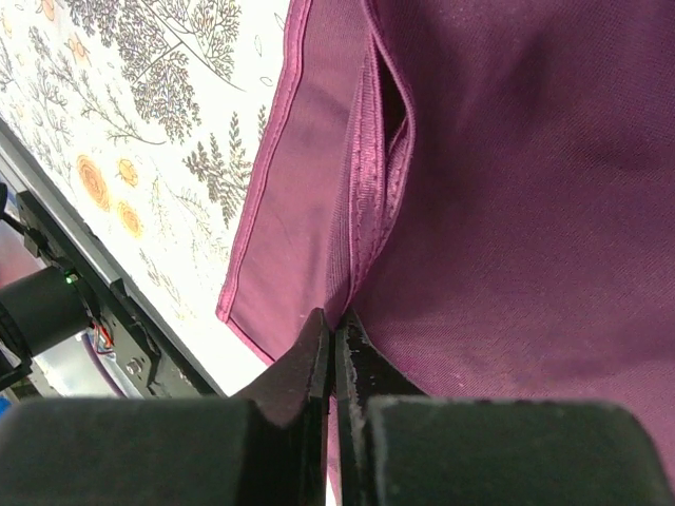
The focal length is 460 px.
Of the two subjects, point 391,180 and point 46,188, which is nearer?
point 391,180

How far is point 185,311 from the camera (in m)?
0.302

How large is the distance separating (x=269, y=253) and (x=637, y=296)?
0.467ft

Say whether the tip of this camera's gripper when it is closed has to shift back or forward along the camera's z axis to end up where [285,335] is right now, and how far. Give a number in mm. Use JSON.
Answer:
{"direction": "forward", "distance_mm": 79}

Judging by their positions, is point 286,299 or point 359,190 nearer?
point 359,190

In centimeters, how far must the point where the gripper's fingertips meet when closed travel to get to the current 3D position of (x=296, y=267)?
5.4

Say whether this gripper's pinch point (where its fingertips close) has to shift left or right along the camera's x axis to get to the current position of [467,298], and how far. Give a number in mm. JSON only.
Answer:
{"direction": "right", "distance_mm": 42}

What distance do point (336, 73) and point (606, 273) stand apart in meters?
0.095

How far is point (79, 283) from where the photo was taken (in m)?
0.375

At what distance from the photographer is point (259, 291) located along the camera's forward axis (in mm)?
224

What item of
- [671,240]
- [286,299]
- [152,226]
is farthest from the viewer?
[152,226]

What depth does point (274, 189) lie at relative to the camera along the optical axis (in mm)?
186

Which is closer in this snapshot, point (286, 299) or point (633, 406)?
point (633, 406)

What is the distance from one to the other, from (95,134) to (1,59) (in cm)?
11.6

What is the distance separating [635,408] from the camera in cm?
12.8

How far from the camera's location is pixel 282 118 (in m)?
0.167

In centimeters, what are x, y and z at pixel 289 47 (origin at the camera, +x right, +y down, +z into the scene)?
(-1.6, -6.7, 15.0)

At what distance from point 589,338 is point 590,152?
0.175ft

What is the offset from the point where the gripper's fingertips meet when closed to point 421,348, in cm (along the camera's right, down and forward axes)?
(3.1, 1.4, 1.5)

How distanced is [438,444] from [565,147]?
9.6 centimetres

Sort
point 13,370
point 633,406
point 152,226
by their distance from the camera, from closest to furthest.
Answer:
point 633,406 < point 152,226 < point 13,370

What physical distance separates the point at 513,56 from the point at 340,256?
0.226 ft

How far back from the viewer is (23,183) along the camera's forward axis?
39.3 cm

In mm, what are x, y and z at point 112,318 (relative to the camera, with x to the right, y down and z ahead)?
(-187, 55, 375)

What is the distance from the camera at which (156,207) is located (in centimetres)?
26.2

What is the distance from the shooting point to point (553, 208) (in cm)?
11.4

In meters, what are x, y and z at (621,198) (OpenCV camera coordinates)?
(0.065, -0.012, 0.104)
